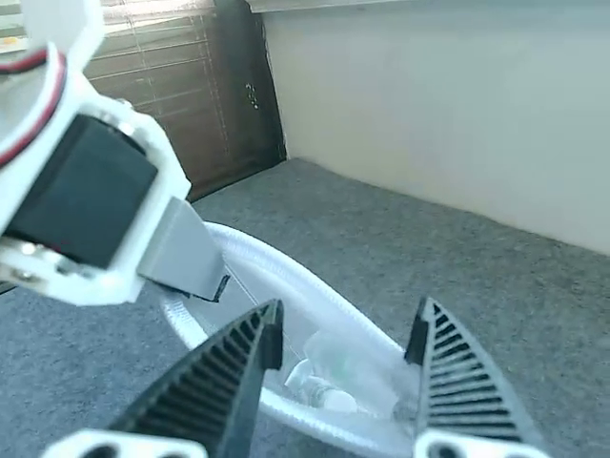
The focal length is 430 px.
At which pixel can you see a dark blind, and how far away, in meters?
(191,86), 0.620 meters

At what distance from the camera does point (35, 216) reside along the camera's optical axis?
0.284 ft

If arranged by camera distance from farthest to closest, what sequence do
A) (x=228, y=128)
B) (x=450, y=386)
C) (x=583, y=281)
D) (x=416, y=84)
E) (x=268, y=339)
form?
(x=228, y=128), (x=416, y=84), (x=583, y=281), (x=268, y=339), (x=450, y=386)

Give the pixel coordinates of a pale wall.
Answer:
(457, 106)

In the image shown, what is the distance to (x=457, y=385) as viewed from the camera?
92 millimetres

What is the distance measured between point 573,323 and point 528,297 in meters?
0.044

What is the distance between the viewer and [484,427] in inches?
3.17

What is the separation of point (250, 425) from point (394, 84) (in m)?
0.499

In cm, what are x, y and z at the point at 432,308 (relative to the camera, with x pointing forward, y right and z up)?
(11.9, 3.2, -2.2)

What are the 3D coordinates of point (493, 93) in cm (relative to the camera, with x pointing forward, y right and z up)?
(44.9, 18.4, 14.2)

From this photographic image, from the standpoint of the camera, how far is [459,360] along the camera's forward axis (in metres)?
0.099

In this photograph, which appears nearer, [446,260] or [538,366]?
[538,366]

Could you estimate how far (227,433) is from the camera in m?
0.082

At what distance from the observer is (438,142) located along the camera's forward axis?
0.527m

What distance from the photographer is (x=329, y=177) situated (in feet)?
2.221

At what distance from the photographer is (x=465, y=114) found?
0.483 meters

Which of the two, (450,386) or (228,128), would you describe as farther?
(228,128)

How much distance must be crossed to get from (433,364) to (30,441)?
1.217 ft

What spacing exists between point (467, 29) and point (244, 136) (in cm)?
38.7
